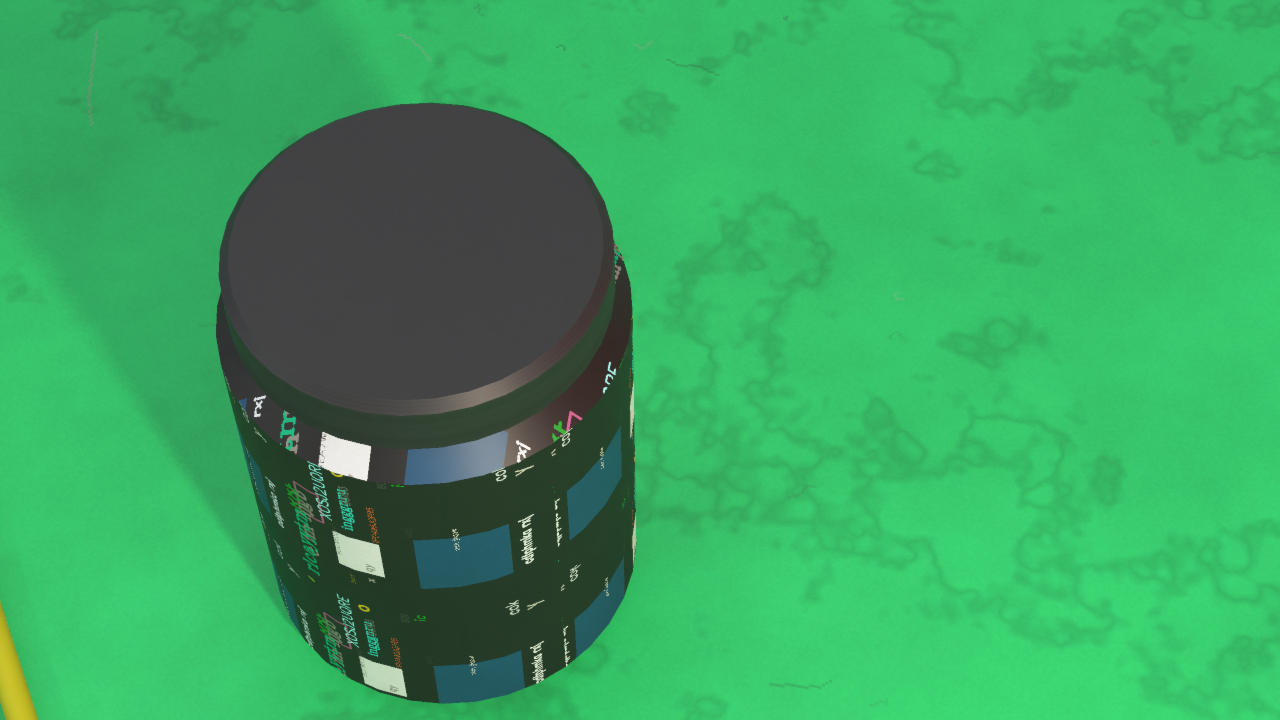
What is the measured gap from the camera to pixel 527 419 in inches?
17.58

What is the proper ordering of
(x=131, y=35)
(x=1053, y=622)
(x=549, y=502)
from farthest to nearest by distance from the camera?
(x=131, y=35) > (x=1053, y=622) > (x=549, y=502)

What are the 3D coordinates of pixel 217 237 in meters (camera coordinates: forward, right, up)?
(0.596, -0.105, 0.030)

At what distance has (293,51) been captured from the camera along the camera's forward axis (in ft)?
2.074

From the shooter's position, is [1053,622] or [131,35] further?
[131,35]

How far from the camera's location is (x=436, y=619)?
1.592 feet

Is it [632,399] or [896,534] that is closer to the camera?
[632,399]

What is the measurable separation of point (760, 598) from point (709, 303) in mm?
82

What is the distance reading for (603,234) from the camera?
1.483 feet

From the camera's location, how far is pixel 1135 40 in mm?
632

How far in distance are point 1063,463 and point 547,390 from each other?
163 mm

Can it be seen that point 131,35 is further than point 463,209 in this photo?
Yes

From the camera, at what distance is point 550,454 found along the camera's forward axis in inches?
17.77

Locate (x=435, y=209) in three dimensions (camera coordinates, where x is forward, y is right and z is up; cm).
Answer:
(45.6, -3.9, 2.8)

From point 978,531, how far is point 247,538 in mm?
166

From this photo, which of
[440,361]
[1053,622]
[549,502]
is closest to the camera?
[440,361]

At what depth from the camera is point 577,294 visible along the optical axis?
17.47 inches

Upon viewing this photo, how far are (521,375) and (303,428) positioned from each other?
0.144ft

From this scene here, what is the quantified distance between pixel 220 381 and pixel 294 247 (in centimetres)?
12.8

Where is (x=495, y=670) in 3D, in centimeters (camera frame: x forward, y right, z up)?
(50.6, -3.0, -6.5)

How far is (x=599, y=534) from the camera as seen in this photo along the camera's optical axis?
492 millimetres

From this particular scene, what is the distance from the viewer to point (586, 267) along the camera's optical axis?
447 mm

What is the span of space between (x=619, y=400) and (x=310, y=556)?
7.1 centimetres
